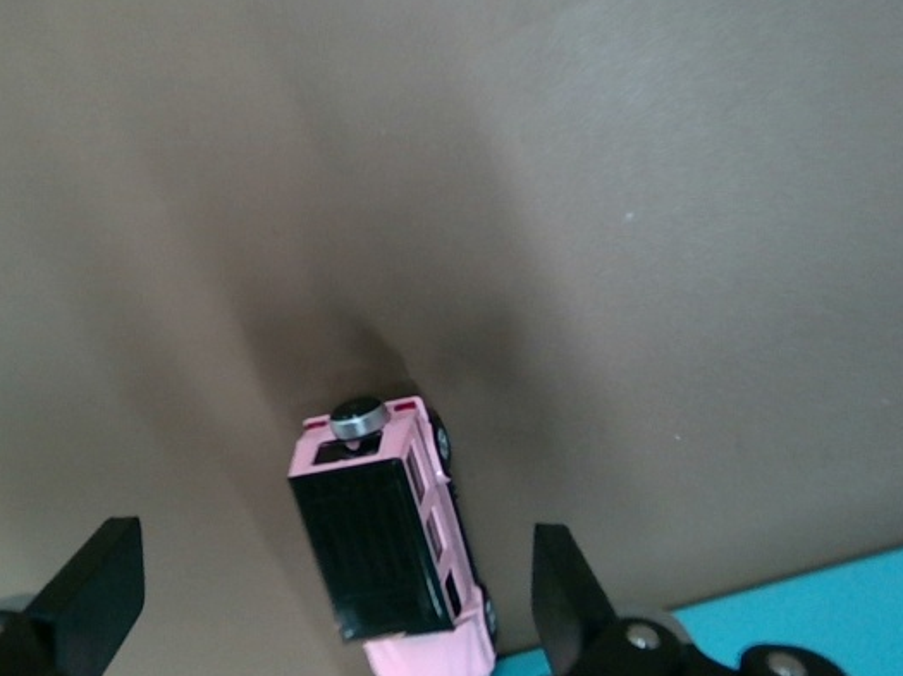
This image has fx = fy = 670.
Pointing the TCP at the jeep at (334, 554) means moving it in the image down.
The TCP must translate sideways to align with the jeep at (334, 554), by 0.6 cm to the left.
Moving straight along its axis, the tool tip reaches the level of the jeep at (334, 554) after 4.9 cm.
